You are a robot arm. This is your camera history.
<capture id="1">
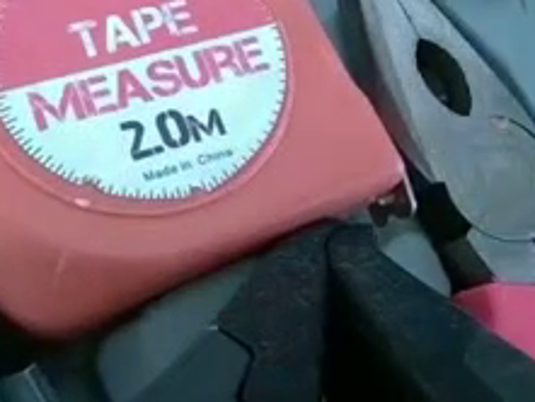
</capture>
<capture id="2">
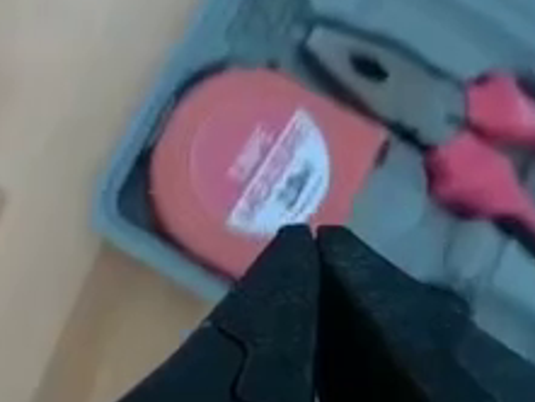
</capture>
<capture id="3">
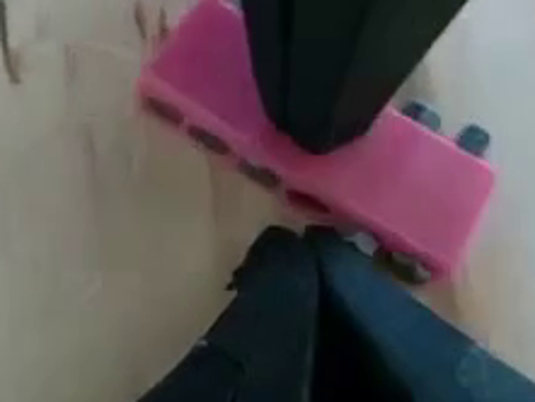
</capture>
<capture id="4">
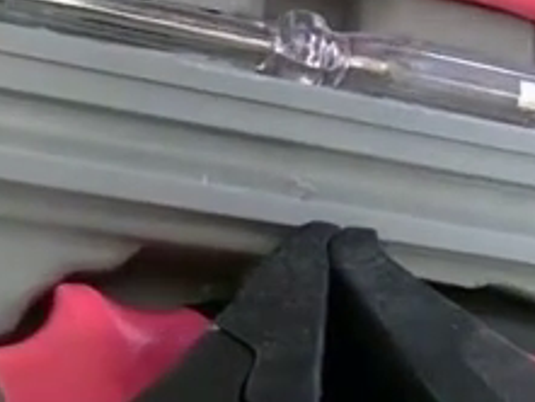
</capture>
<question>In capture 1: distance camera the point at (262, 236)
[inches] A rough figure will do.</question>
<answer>approximately 5in</answer>
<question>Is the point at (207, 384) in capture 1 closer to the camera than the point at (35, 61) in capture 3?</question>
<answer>yep</answer>
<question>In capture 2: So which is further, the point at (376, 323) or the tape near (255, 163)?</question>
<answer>the tape near (255, 163)</answer>
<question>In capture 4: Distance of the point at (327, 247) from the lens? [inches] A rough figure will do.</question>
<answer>approximately 4in</answer>
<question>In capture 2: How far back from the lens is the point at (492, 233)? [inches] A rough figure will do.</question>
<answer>approximately 9in</answer>
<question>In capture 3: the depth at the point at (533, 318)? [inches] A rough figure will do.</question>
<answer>approximately 4in</answer>
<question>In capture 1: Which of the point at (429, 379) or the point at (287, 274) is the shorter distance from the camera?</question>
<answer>the point at (429, 379)</answer>
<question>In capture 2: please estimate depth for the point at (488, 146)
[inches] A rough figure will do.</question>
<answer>approximately 9in</answer>
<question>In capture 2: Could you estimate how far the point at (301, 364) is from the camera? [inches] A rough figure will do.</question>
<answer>approximately 3in</answer>
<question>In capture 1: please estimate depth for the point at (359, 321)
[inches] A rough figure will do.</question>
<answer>approximately 3in</answer>
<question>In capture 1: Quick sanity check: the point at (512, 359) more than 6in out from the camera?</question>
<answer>nope</answer>
